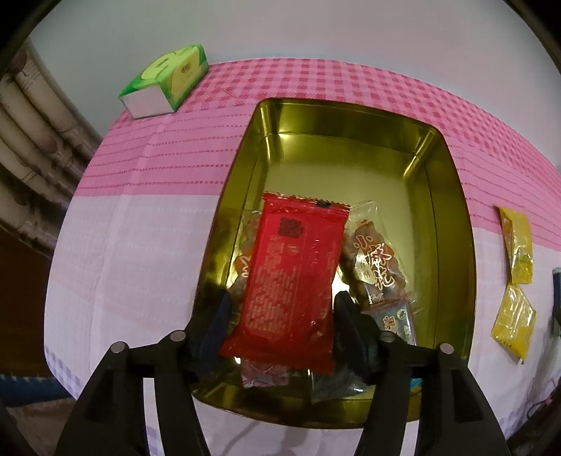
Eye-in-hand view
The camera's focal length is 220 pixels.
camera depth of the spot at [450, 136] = 7.9 inches.
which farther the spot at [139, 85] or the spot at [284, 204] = The spot at [139, 85].
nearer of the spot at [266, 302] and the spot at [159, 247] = The spot at [266, 302].
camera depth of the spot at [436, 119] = 8.3 inches.
